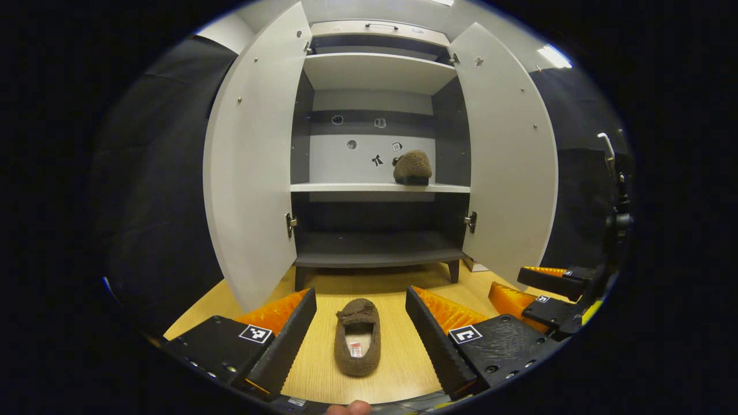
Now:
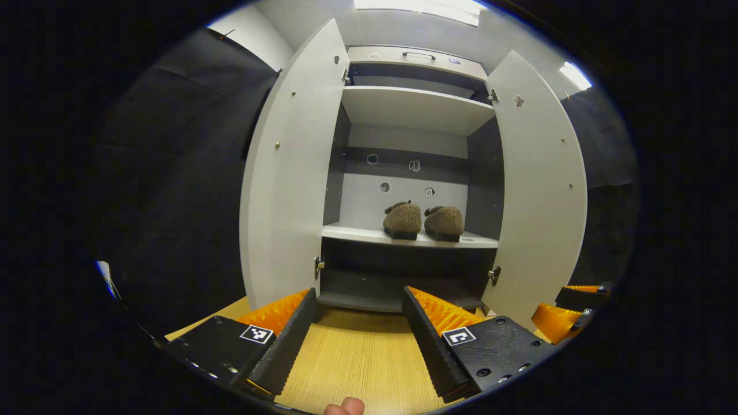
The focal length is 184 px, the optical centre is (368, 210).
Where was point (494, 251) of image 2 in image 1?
[467, 197]
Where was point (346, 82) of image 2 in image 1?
[308, 52]
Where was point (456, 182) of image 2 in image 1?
[423, 136]
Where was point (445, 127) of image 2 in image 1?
[408, 87]
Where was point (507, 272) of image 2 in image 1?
[485, 219]
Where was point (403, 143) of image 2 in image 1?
[366, 104]
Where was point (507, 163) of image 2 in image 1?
[471, 113]
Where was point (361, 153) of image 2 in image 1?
[326, 115]
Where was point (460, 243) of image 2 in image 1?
[430, 187]
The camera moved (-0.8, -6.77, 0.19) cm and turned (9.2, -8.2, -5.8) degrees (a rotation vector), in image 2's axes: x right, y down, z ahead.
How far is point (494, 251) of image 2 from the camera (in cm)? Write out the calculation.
Match in image 1: (467, 197)
Lens distortion: too large to triangulate
Depth by eye ~ 40.9 cm
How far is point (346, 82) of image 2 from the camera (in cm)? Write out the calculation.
Match in image 1: (308, 52)
Lens distortion: too large to triangulate
Depth by eye ~ 47.3 cm
